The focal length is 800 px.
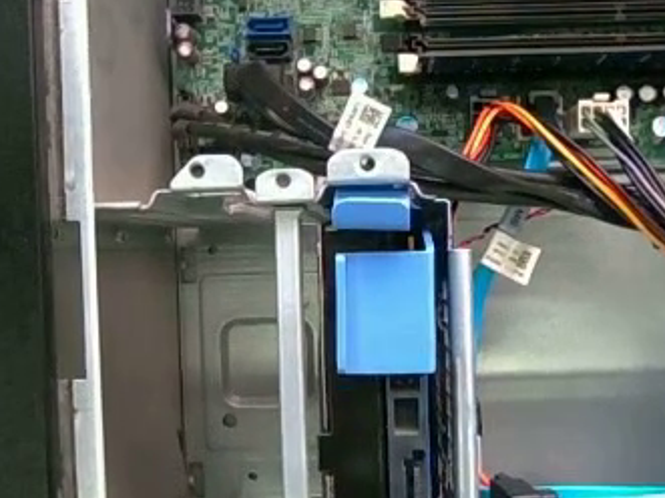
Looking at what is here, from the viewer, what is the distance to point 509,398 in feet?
1.061

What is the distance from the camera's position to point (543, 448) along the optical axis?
1.058 ft

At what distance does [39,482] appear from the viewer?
0.156 m

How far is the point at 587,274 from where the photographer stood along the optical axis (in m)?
0.321

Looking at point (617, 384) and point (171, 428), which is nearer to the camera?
point (171, 428)

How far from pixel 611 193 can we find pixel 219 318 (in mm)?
162

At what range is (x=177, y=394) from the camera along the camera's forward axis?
12.41 inches

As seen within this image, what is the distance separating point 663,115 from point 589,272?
0.225ft

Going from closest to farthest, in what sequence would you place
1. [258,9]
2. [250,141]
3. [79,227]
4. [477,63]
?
1. [79,227]
2. [250,141]
3. [477,63]
4. [258,9]

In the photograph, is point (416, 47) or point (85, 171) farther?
point (416, 47)

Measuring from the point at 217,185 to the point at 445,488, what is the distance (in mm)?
85

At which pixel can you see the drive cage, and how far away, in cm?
(236, 380), 32.6 cm

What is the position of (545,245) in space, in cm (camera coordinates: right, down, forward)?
(8.8, -0.1, 32.2)

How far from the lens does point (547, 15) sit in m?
0.297

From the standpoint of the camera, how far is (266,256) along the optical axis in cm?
32.6

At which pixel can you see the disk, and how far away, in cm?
[414,470], 17.4 cm

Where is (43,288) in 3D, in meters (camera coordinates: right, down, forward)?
(-0.056, 0.008, 0.157)

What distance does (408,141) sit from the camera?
240 mm

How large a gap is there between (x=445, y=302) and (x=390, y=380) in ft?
0.072
